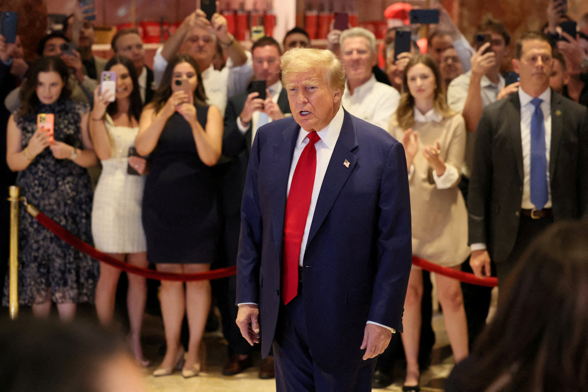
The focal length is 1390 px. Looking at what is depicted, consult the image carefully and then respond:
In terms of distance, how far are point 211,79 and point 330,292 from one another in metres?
5.03

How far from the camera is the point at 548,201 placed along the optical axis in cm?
686

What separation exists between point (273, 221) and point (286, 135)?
1.17 ft

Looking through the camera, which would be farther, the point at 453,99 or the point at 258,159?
the point at 453,99

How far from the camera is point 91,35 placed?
10234 millimetres

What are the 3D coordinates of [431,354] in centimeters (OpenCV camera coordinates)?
(88, 101, 890)

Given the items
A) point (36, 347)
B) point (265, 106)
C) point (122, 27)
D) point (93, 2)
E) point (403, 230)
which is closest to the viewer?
point (36, 347)

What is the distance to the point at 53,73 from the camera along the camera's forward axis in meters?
8.22

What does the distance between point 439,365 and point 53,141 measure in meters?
2.71

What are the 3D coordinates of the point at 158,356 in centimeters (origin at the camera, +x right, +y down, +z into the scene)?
(-86, 102, 884)

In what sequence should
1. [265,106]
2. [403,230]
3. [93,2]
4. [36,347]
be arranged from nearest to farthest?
[36,347] → [403,230] → [265,106] → [93,2]

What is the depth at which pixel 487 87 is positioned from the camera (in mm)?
8727

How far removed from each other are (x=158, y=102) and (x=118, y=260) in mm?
1000

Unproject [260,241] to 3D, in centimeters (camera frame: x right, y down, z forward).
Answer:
(-12, 17, 512)

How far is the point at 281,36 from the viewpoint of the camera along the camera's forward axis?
43.1ft

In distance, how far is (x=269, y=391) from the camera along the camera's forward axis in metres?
7.78

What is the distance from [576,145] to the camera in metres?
6.84

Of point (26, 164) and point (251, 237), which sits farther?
point (26, 164)

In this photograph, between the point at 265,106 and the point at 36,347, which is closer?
the point at 36,347

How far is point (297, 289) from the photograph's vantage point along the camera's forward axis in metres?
4.77

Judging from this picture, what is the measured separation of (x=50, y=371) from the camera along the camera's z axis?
1.69 metres

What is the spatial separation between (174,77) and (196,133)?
456 millimetres

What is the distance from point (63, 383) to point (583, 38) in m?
7.84
